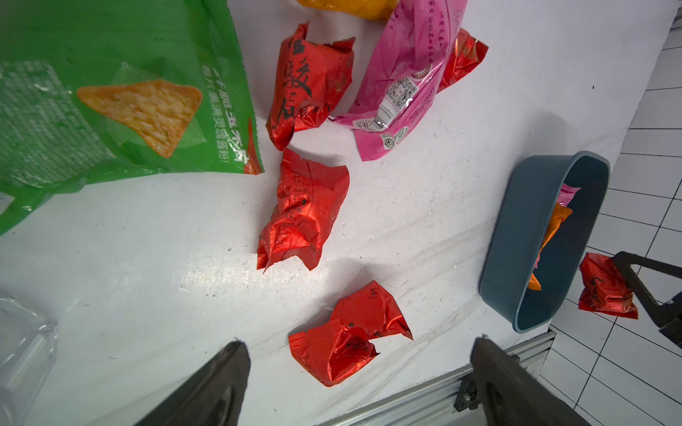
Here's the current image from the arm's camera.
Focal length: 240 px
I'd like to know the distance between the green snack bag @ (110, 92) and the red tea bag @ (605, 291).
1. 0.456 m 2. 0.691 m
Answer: 1.
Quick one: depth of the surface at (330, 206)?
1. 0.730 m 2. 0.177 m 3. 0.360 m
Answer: 2.
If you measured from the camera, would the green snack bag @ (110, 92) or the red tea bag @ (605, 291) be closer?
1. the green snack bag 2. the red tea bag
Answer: 1.
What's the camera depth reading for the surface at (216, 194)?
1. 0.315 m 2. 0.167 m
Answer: 2.
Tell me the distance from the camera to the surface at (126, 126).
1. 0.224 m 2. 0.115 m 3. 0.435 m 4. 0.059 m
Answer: 2.
